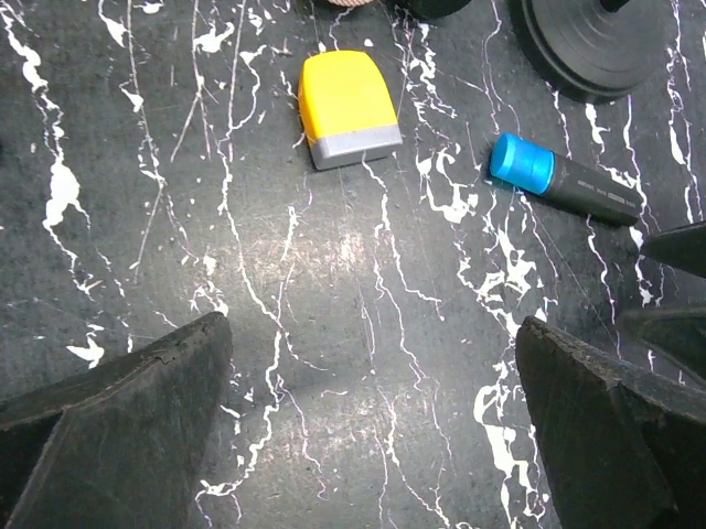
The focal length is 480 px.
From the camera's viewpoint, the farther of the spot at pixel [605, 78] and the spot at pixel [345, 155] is the spot at pixel [605, 78].
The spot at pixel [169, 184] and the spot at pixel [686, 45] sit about 365 mm from each other.
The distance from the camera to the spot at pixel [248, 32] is 243 mm.
